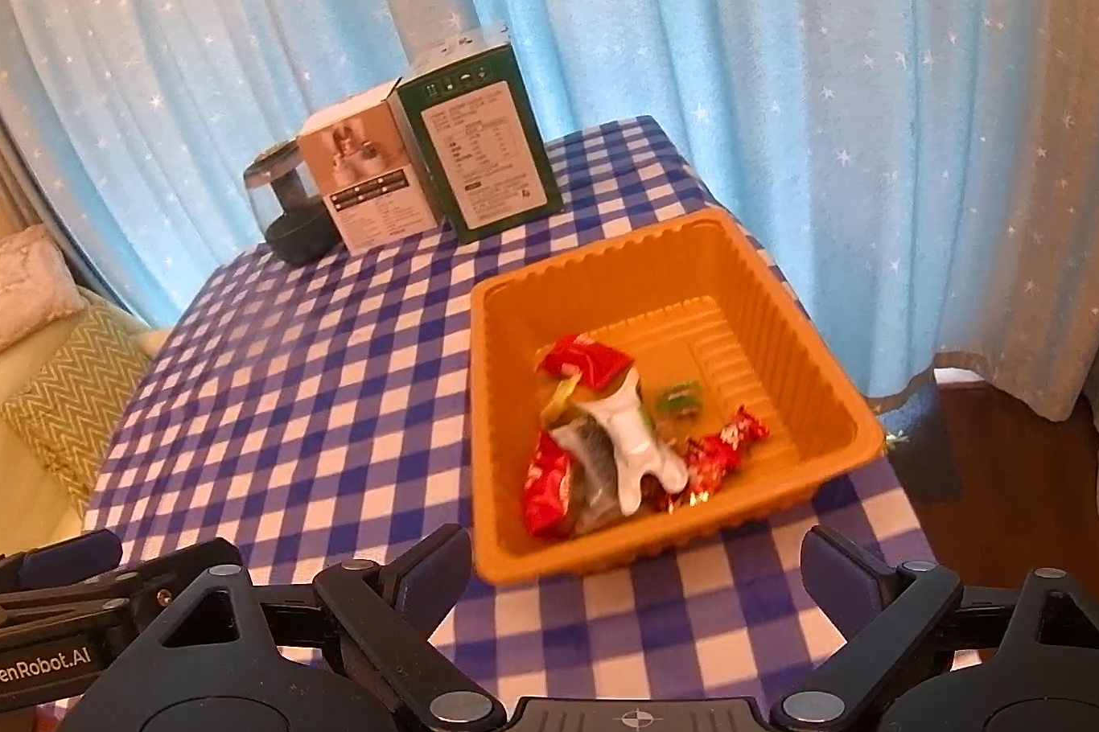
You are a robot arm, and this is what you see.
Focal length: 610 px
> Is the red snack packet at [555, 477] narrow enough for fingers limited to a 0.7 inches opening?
No
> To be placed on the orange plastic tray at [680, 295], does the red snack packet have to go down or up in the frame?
Up
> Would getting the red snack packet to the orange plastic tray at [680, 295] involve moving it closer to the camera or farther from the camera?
Farther
